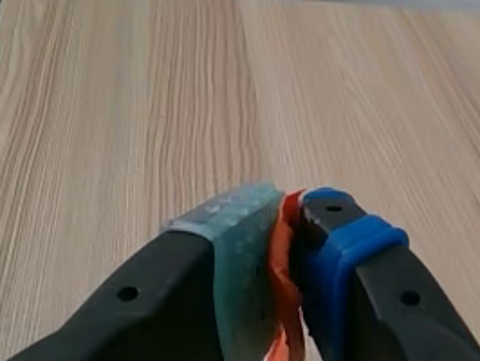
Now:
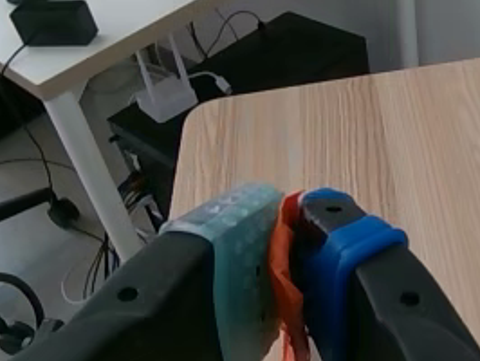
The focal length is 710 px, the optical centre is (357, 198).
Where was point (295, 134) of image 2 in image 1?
[142, 30]
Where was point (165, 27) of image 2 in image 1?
out of view
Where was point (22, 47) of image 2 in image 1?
out of view
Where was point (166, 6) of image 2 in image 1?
out of view
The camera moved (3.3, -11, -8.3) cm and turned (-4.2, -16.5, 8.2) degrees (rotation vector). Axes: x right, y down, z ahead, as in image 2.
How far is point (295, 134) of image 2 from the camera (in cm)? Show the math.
In image 1: (142, 30)
Lens distortion: small
With the camera's turn undone = (142, 30) rotated by (4.2, 16.5, -8.2) degrees = (326, 1)
Parallax in y = 1 - 134 = -133 px
Pixels from centre = 1 - 198 = -197 px
Depth = (focal length * move down - pixels from centre * move ahead) / parallax = (710 * (-11) - (-197) * (-8.3)) / (-133) = (-7810 - 1635.1) / (-133) = -9445.1 / (-133) = 71.0 cm
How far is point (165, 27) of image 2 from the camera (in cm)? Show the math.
In image 1: out of view, so can't triangulate
Depth ≈ 94.3 cm
